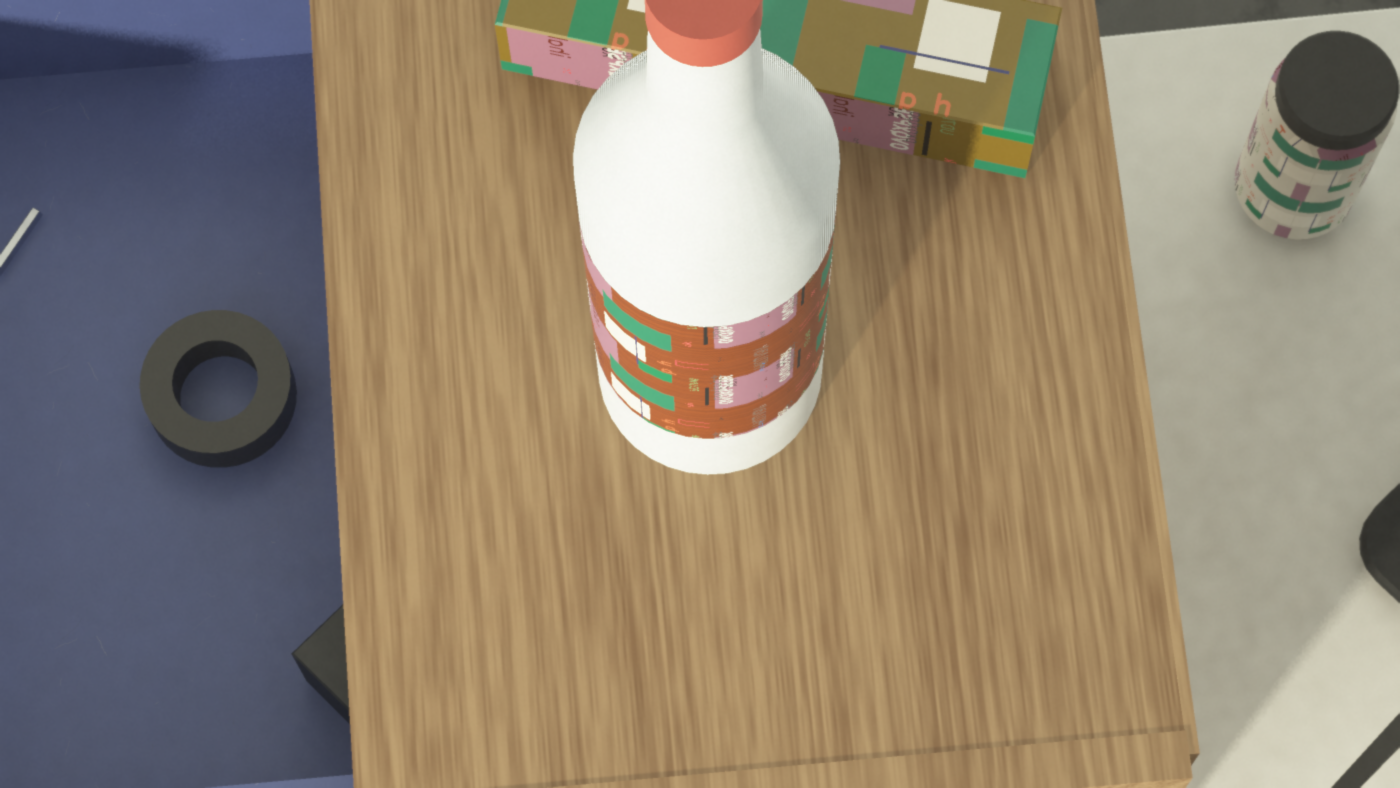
**Would a 9.6 cm slot accommodate the roll of tape widthwise?
(A) No
(B) Yes**
(B) Yes

**Using depth, how far is the bottle @ (707, 238) from the jar @ (1317, 134)?
(A) 43 cm
(B) 69 cm**
(B) 69 cm

**Camera-wise, the box @ (854, 58) or the bottle, which is closer?
(A) the bottle
(B) the box**
(A) the bottle

**What is the distance between the camera and the jar?
(A) 151 cm
(B) 276 cm**
(A) 151 cm

